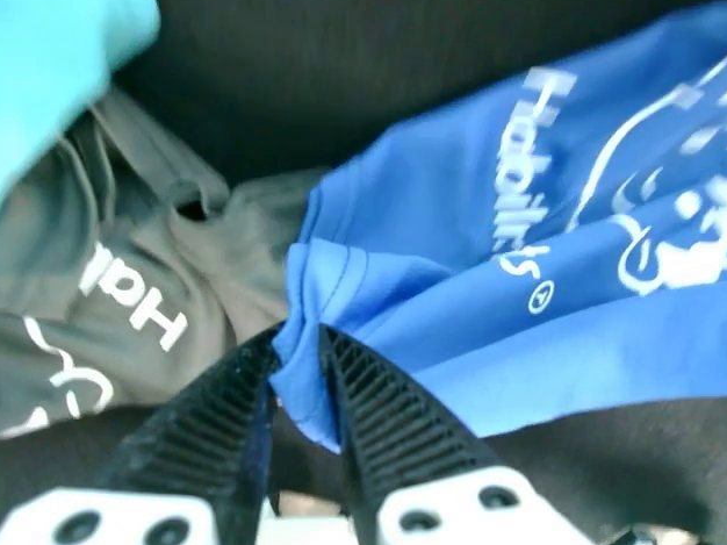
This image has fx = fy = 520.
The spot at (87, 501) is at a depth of 7.3 centimetres.
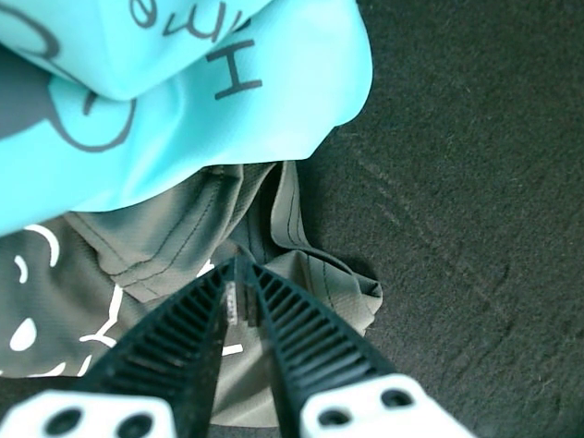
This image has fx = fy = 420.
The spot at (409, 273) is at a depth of 25.4 centimetres.
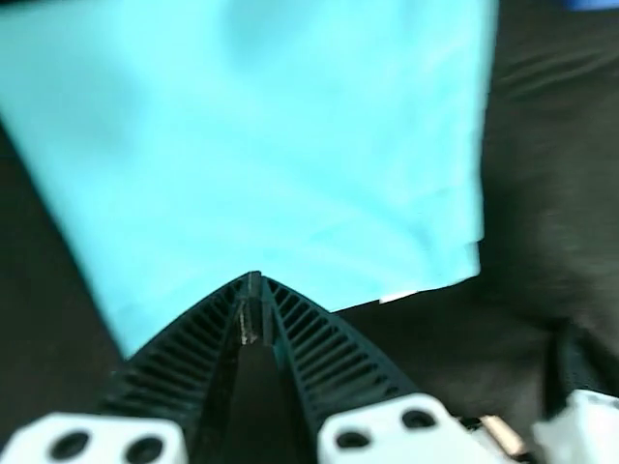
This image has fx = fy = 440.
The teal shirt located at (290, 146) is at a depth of 19.1 centimetres.
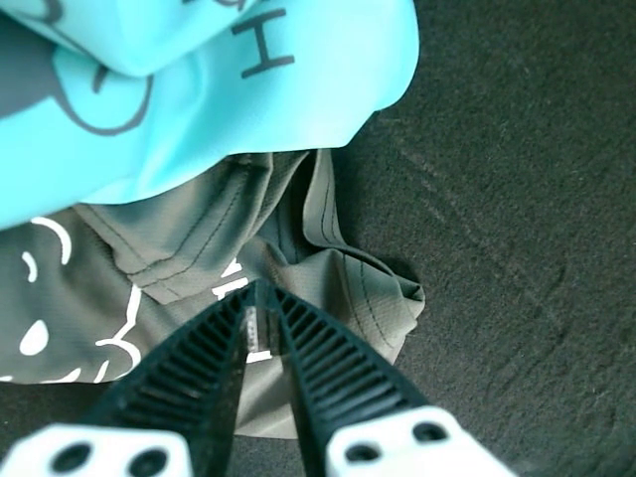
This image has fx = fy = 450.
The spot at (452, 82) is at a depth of 20.6 centimetres.
